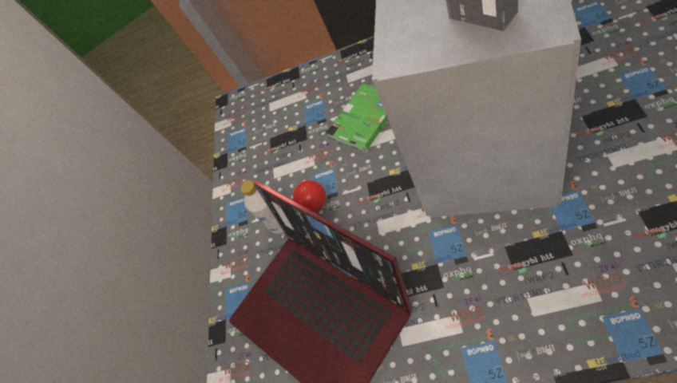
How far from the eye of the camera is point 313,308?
907mm

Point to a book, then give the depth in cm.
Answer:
(359,120), 110.7 cm

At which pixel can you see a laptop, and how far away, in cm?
[323, 299], 91.0 cm

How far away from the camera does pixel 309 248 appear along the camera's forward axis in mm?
955

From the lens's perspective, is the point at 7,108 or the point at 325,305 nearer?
the point at 325,305

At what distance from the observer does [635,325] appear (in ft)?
2.36

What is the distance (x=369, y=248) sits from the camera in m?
0.71

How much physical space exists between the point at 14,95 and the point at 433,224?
0.95m

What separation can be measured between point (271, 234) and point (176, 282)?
0.47 metres

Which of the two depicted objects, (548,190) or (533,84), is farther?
(548,190)

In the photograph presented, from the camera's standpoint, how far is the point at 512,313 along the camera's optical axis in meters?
0.79

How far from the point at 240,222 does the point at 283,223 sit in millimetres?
206

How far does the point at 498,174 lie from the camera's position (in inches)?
30.60

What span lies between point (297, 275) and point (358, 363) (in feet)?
0.74

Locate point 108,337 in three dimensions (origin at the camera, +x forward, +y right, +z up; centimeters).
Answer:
(103.9, -52.8, -33.4)

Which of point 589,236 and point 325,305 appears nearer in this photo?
point 589,236

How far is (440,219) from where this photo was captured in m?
0.92

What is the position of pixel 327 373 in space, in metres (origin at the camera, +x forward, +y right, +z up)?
(0.833, -0.020, -0.334)

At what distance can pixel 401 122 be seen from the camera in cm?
67.7
